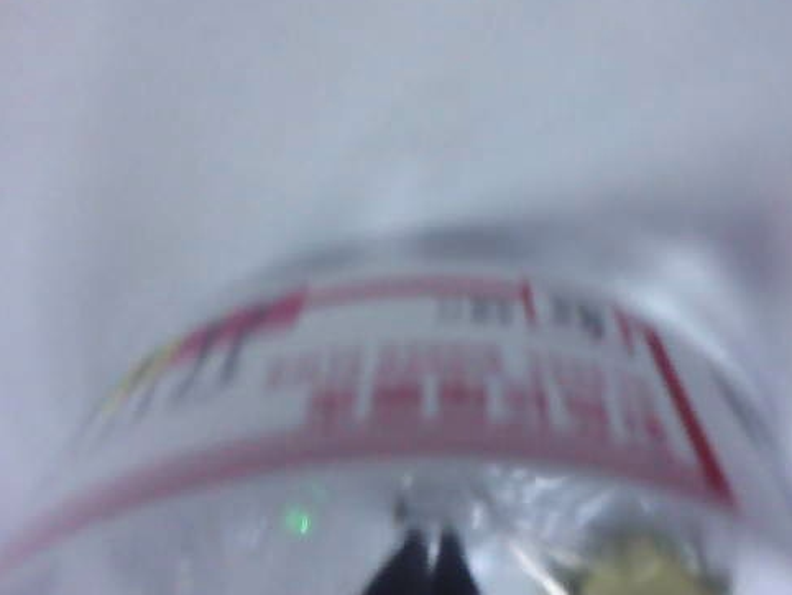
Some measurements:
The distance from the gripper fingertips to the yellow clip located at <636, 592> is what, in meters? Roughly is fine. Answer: 0.04
